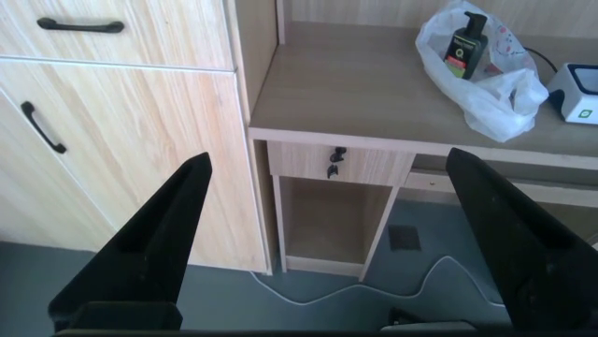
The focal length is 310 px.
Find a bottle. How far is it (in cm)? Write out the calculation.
Position in the image: (468, 45)
Opposite edges: (452, 37), (482, 51)
Size in the image = √((482 − 452)² + (51 − 37)²) = 33 px
Real size ≈ 6.4 cm
Depth = focal length × real size ÷ size in the image = 310 × 6.4 ÷ 33 = 60.1 cm
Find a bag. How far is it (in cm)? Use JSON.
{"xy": [499, 98], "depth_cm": 52.6}
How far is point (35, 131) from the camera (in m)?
0.633
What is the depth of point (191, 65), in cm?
48.2
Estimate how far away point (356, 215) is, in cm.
110.1
